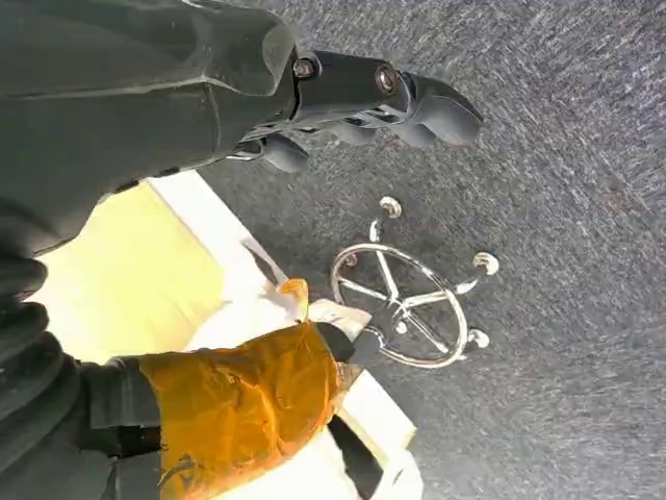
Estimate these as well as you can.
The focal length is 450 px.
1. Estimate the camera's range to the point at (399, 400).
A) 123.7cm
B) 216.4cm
A) 123.7cm
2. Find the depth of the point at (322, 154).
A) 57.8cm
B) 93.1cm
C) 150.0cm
B) 93.1cm
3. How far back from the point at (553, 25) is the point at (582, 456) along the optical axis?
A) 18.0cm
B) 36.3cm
B) 36.3cm
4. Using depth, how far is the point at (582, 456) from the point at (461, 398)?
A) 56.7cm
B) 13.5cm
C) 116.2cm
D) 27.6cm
D) 27.6cm
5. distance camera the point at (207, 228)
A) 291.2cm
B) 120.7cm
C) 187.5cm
B) 120.7cm
